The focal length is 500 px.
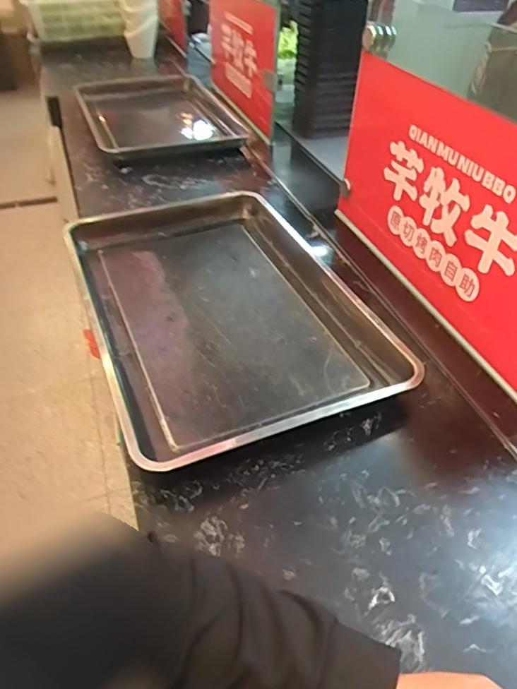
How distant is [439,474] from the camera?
1.958 ft

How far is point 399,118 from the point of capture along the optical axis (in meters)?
0.782

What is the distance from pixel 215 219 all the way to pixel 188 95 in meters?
0.632

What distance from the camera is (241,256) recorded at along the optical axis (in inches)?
35.53

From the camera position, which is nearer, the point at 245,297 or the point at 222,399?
the point at 222,399

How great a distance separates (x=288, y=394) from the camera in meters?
0.672

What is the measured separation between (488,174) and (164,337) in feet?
1.617

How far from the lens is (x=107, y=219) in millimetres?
878

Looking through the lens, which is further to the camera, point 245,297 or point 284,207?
point 284,207

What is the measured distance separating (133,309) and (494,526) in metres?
0.568

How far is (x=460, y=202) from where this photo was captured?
27.52 inches

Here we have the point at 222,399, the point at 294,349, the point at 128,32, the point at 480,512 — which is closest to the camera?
the point at 480,512

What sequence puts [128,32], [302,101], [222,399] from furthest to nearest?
1. [128,32]
2. [302,101]
3. [222,399]

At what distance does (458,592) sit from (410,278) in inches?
19.75

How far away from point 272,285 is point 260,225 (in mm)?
195

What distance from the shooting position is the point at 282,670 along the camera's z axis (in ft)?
1.209

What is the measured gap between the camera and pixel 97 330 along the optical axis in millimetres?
659

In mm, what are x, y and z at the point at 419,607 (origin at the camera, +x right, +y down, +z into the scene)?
(155, 253, 480)

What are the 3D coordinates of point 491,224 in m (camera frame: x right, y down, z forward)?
(0.306, -0.158, 0.655)

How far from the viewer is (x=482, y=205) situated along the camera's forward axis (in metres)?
0.663

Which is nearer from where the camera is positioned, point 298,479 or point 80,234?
point 298,479

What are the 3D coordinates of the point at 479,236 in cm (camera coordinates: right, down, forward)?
(30.2, -14.8, 68.1)

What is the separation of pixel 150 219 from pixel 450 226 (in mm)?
518
